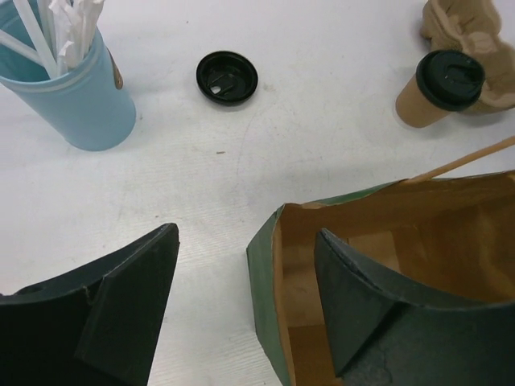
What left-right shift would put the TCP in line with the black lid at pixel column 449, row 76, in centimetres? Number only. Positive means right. +25.0
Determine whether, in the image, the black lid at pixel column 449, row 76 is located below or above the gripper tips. above
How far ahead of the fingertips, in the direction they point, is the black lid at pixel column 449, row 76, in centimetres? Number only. 29.7
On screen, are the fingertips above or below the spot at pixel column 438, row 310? above
